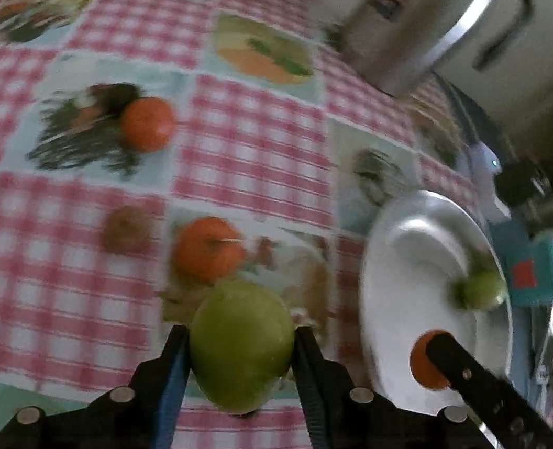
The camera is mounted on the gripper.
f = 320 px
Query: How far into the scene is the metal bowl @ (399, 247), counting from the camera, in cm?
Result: It's roughly 26.7cm from the lens.
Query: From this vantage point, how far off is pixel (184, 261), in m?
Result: Approximately 0.169m.
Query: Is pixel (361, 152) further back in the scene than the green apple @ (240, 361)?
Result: yes
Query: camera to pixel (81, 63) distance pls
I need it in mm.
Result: Roughly 203mm from the viewpoint.
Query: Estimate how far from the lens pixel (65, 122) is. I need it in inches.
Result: The camera is 7.2in from pixel (65, 122).
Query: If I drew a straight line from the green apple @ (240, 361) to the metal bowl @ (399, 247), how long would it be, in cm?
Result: 21.0cm or so.
